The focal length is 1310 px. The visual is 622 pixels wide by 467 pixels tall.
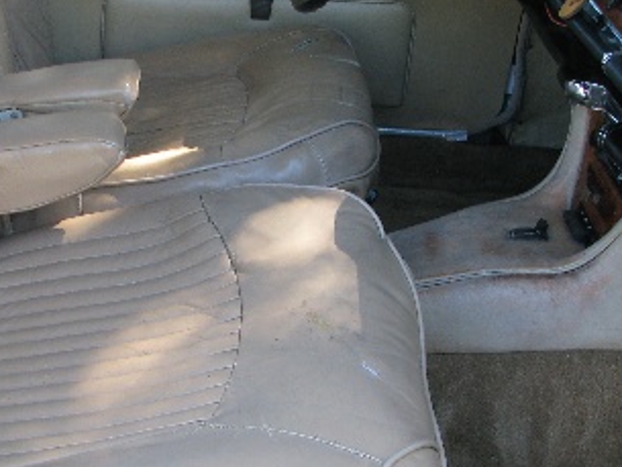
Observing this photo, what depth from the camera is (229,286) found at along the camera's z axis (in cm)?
166

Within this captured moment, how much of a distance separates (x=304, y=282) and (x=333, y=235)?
154 millimetres

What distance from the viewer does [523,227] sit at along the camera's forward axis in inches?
89.5

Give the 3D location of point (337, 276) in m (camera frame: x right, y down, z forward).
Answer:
(0.03, 0.06, 1.68)

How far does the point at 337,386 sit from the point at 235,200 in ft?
1.81

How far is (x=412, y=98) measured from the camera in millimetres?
2916

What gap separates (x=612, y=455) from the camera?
6.79 feet

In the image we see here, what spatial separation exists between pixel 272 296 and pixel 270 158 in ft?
2.00

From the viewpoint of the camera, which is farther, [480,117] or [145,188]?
[480,117]

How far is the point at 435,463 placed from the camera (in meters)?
1.39

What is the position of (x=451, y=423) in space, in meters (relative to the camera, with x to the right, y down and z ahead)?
(0.23, 0.31, 2.11)

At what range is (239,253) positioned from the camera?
1.74 meters

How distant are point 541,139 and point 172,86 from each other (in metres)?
0.85

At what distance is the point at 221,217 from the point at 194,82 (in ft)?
2.60

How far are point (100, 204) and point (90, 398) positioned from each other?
71cm

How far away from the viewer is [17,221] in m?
2.01

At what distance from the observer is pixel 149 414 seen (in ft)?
4.61

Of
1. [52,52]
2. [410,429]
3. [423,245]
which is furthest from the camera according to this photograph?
[52,52]

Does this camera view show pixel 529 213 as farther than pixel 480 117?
No

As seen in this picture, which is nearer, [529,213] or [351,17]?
[529,213]

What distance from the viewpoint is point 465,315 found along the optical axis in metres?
2.08

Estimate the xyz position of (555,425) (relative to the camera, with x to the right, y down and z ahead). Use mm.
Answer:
(389, 305, 2091)

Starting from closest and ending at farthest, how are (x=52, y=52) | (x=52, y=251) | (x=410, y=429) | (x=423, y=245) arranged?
(x=410, y=429) → (x=52, y=251) → (x=423, y=245) → (x=52, y=52)
